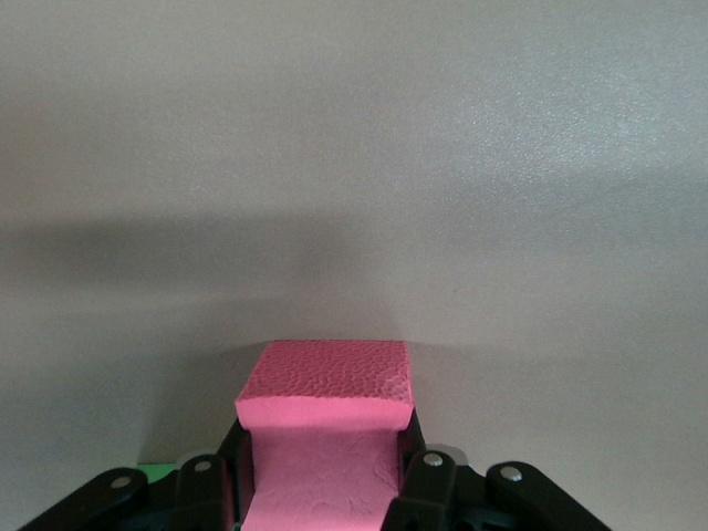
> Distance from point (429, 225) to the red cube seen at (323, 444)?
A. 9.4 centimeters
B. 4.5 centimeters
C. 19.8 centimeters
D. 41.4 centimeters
A
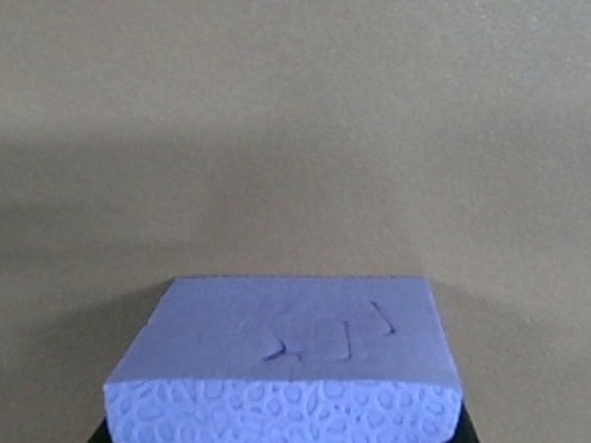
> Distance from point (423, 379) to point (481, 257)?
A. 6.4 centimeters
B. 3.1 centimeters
A
